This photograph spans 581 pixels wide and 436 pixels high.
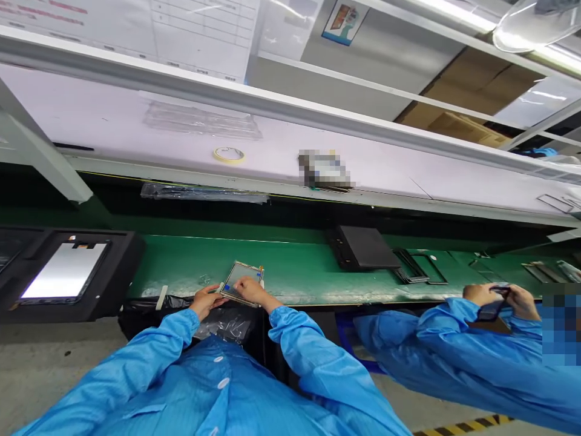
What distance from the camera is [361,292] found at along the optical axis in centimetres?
91.7

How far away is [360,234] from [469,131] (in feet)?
5.373

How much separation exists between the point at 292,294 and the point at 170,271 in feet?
1.621

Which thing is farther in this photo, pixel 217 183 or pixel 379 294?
pixel 379 294

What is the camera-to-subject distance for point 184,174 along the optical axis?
0.429m

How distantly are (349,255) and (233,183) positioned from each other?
0.744m

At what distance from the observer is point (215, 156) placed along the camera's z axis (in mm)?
490

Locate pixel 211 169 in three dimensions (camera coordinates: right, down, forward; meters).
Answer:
(-0.205, -0.166, 0.454)

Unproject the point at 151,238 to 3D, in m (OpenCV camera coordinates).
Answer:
(-0.668, 0.130, 0.803)

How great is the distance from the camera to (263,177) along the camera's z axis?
501mm

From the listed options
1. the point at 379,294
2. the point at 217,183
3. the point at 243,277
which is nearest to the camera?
the point at 217,183

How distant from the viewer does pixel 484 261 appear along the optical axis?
1551mm

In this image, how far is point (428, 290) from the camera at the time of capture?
109.9 cm

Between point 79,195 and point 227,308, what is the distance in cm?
91.0

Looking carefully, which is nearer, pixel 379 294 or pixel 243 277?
pixel 243 277

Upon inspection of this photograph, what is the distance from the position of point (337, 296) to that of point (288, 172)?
708 millimetres

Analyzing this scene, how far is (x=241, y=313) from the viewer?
947mm

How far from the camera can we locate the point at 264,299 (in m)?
0.500

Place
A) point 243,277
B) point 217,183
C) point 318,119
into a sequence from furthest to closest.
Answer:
point 243,277 > point 217,183 > point 318,119

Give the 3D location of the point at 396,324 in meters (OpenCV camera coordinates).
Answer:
(0.525, 0.709, 1.085)

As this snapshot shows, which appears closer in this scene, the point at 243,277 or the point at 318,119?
the point at 318,119

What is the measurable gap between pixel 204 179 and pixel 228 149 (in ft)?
0.546

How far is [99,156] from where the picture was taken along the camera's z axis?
1.152 ft
